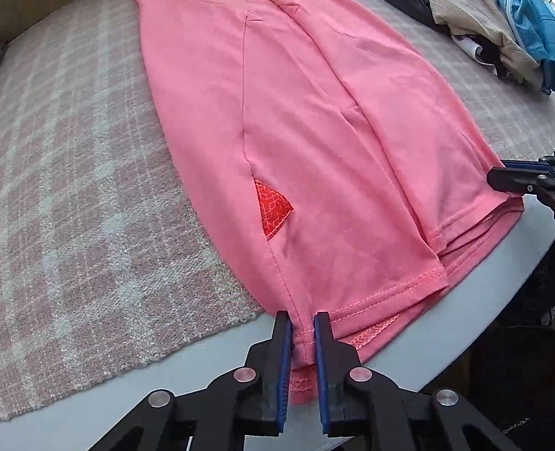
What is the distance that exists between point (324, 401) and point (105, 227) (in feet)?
0.480

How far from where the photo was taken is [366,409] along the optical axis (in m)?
0.062

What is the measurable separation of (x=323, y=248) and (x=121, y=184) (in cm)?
12.7

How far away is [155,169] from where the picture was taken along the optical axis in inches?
6.26

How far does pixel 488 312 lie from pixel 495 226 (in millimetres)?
65

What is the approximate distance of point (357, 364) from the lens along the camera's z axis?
8.2 centimetres

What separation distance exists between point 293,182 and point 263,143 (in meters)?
0.030

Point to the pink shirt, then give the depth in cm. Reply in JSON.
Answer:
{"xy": [308, 129], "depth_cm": 15.8}

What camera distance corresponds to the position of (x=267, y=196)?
14.5 cm

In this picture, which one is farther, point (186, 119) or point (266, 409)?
point (186, 119)

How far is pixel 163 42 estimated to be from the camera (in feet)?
0.633

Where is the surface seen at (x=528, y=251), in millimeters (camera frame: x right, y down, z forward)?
(207, 17, 161)

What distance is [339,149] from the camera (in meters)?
0.155

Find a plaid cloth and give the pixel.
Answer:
(58, 193)

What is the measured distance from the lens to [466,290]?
0.147 metres

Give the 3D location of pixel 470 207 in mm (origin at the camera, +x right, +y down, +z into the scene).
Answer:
(131, -15, 158)

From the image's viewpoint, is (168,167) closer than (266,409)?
No

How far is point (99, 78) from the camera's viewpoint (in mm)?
187

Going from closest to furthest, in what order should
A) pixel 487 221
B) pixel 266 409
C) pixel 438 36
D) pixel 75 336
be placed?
pixel 266 409, pixel 75 336, pixel 487 221, pixel 438 36
